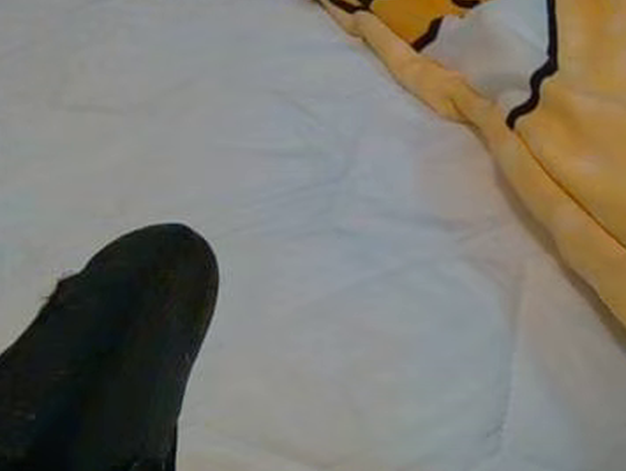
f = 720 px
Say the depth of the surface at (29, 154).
0.419 m
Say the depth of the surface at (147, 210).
0.371 m
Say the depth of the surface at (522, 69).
0.328 m
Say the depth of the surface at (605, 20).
0.337 m
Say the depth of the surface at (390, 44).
0.401 m
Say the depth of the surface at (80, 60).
0.475 m
